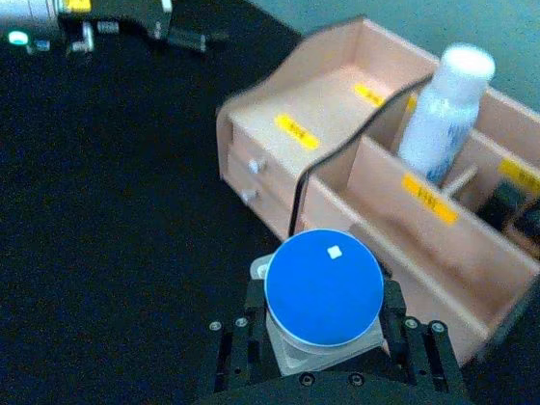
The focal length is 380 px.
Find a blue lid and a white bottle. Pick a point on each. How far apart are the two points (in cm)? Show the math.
Blue lid: at (324, 280), depth ≈ 15.0 cm
White bottle: at (442, 121), depth ≈ 26.5 cm
Difference in the image plane ≈ 11.8 cm
Depth difference = 26.5 - 15.0 = 11.5 cm
Distance = √(difference in the image plane² + depth difference²) = √(11.8² + 11.5²) = 16.5 cm
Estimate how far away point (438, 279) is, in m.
0.30
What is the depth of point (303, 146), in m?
0.33
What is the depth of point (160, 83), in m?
0.51
